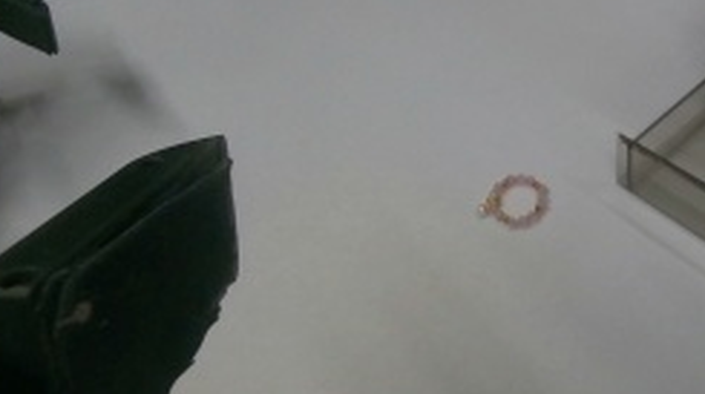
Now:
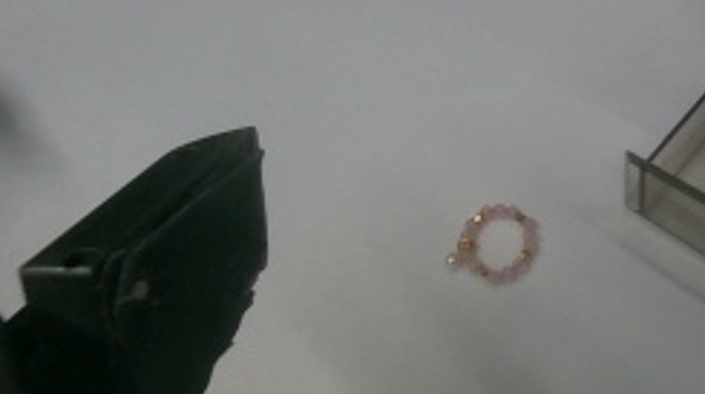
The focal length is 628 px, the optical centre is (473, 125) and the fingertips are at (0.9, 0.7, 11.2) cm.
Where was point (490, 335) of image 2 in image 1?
[506, 262]
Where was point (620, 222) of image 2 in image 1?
[612, 194]
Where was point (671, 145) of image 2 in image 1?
[654, 135]
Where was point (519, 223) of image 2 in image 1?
[534, 188]
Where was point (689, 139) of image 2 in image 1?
[670, 139]
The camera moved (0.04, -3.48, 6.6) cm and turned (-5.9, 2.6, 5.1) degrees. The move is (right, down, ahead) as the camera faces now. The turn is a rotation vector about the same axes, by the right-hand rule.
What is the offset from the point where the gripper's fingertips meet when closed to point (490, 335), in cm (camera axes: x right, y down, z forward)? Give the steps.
Match in image 1: (506, 262)
Lens distortion: small
With the camera's turn undone = (506, 262) rotated by (5.9, -2.6, -5.1) degrees = (486, 193)
Shift in y = 193 - 335 = -142 px
Pixels from centre = 193 - 125 = 68 px
Depth = (focal length * move down - pixels from centre * move ahead) / shift = (628 * (-3.48) - 68 * 6.6) / (-142) = (-2185.44 - 448.8) / (-142) = -2634.24 / (-142) = 18.6 cm
Right of the camera = (x - centre x) * depth / focal length = (490 - 473) * 18.6 / 628 = 0.5 cm
Down from the camera = (y - centre y) * depth / focal length = (335 - 125) * 18.6 / 628 = 6.2 cm
From the fingertips = (right, down, depth) - fingertips = (0.5, 6.2, 18.6) - (0.9, 0.7, 11.2) = (-0.4, 5.5, 7.4) cm
Would closing now pinch that exact spot? no
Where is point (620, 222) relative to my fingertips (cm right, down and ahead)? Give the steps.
Match in image 1: (612, 194)
Lens distortion: small
With the camera's turn undone = (612, 194) rotated by (5.9, -2.6, -5.1) degrees = (584, 118)
Shift in y = 118 - 222 = -104 px
Pixels from centre = 118 - 125 = -7 px
Depth = (focal length * move down - pixels from centre * move ahead) / shift = (628 * (-3.48) - (-7) * 6.6) / (-104) = (-2185.44 - (-46.2)) / (-104) = -2139.24 / (-104) = 20.6 cm
Right of the camera = (x - centre x) * depth / focal length = (620 - 473) * 20.6 / 628 = 4.8 cm
Down from the camera = (y - centre y) * depth / focal length = (222 - 125) * 20.6 / 628 = 3.2 cm
From the fingertips = (right, down, depth) - fingertips = (4.8, 3.2, 20.6) - (0.9, 0.7, 11.2) = (3.9, 2.5, 9.4) cm
Would closing now pinch that exact spot? no
